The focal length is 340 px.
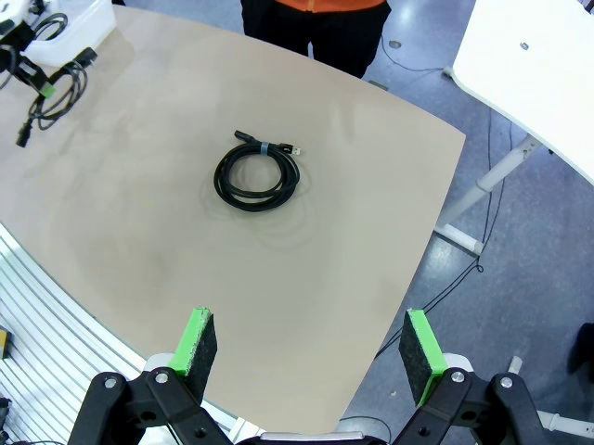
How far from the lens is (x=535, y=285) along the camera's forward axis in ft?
4.490

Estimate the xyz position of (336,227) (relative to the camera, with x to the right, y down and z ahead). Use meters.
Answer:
(0.058, -0.003, 0.502)

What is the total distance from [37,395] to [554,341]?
204.1cm

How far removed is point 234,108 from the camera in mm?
563

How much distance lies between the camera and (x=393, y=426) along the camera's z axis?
3.953ft

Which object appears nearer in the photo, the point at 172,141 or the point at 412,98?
the point at 172,141

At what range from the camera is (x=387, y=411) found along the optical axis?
1.227 m

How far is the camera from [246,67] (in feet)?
1.947

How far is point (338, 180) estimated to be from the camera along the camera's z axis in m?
0.525

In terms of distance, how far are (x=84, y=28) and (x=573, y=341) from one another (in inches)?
91.11

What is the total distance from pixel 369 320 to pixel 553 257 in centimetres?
156.8

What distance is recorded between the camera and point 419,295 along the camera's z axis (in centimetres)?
136.0

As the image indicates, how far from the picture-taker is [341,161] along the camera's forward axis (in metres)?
0.535

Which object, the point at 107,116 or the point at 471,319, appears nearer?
the point at 107,116

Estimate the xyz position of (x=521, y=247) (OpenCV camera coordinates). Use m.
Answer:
(1.118, 0.091, 1.426)

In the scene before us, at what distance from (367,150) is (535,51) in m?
0.704

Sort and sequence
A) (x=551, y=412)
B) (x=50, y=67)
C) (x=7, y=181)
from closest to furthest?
(x=7, y=181) < (x=50, y=67) < (x=551, y=412)

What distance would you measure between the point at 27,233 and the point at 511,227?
6.088ft

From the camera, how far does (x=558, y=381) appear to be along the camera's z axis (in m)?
1.219

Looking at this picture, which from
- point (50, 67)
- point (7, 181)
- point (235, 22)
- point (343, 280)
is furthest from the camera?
point (235, 22)

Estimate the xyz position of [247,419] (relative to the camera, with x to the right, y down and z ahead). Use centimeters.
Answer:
(-7.0, 26.5, 41.4)

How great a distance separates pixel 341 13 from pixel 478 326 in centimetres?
134.4

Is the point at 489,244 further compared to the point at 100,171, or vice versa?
the point at 489,244
